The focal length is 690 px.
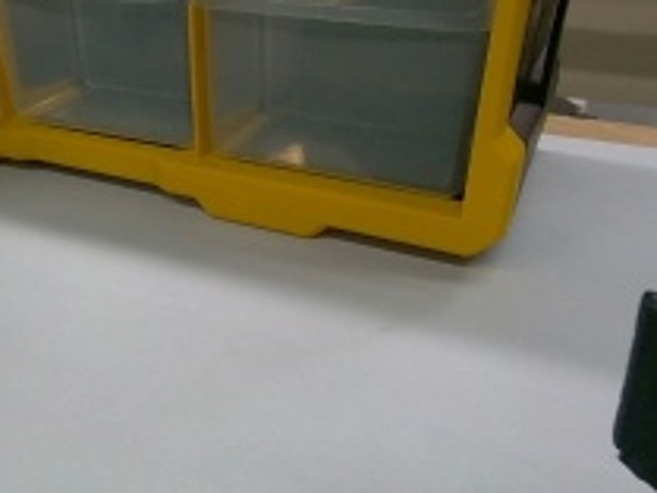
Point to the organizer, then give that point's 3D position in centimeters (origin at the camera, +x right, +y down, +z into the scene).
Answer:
(196, 70), at (-5.7, -7.5, 29.0)

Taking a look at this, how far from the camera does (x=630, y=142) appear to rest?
0.43 meters

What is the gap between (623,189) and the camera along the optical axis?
35.2 centimetres

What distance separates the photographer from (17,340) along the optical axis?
0.746 ft

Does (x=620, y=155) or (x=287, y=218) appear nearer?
(x=287, y=218)

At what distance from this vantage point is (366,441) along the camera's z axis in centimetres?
19.8

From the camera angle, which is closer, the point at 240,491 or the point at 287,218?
the point at 240,491

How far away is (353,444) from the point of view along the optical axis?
0.647ft

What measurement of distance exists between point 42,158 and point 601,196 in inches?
10.90

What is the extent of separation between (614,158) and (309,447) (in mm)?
265

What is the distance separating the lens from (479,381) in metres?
0.22

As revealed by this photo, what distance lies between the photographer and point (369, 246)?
294mm

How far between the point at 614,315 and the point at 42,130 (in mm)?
273

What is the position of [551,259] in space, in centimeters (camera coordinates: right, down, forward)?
(8.9, 0.5, 29.2)

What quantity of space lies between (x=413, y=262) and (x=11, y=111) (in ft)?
0.73

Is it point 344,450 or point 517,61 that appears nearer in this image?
point 344,450

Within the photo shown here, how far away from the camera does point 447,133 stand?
0.886 ft

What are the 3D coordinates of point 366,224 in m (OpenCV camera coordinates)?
(0.014, -0.009, 0.285)
